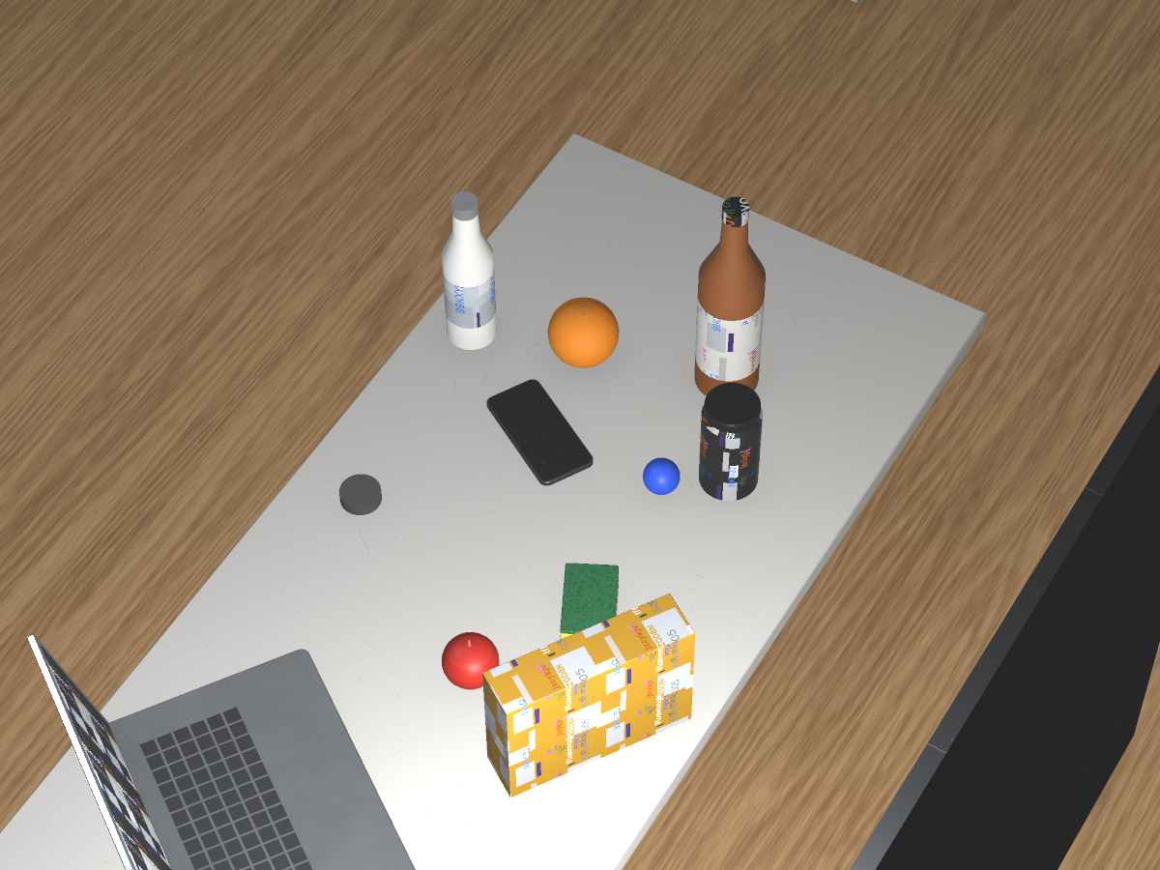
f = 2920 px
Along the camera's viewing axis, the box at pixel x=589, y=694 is 3.03 m out.
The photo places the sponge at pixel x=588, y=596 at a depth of 3.22 m.
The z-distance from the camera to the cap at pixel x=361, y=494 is 3.34 m.
